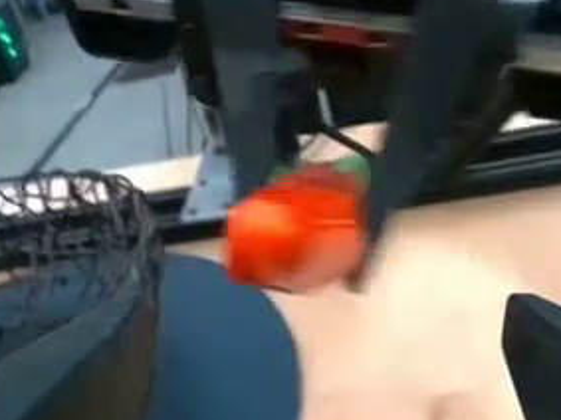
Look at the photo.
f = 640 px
Need to know if pixel (351, 10) is further from the camera than pixel (441, 327). Return a boolean.
Answer:
False
what depth is pixel (349, 222) at
(Unit: millimetres) A rough figure will do.
Answer:
Around 135 mm.
Let me check the distance from pixel (349, 222) to pixel (441, 327). (Unit: millimetres) A rough figure will do.
Answer:
Roughly 299 mm in a straight line.
What's the straight distance from pixel (347, 139) over to pixel (20, 62), in millimetres? A rough figure will do.
Answer:
It's about 4594 mm.
What is the direct line distance between pixel (351, 10) and pixel (472, 92), in millimetres? A rough figure will do.
Answer:
approx 44 mm
I want to know how far pixel (472, 92) is from the camera. (Unit: millimetres) A rough figure will do.
Answer:
About 189 mm.
please estimate depth for pixel (20, 62)
(Unit: millimetres) A rough figure will do.
Answer:
About 4630 mm from the camera.
